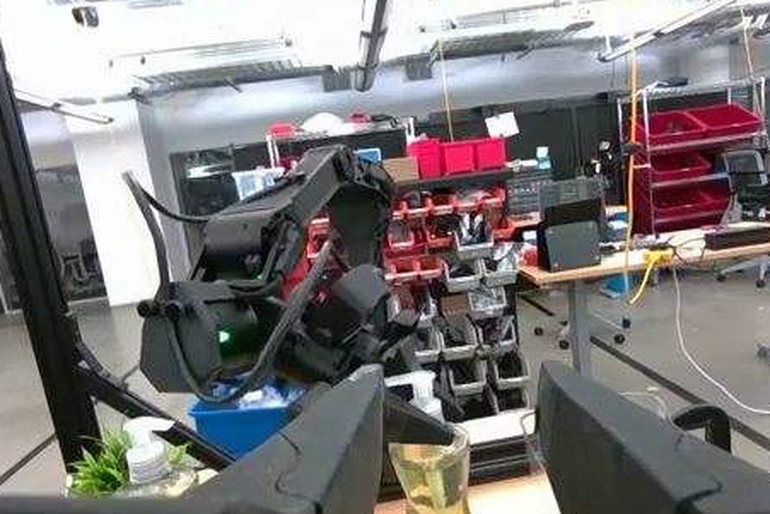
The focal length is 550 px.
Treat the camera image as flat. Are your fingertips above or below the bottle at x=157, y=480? above
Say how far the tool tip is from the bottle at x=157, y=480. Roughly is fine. approx. 369 mm
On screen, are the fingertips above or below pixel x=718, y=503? above
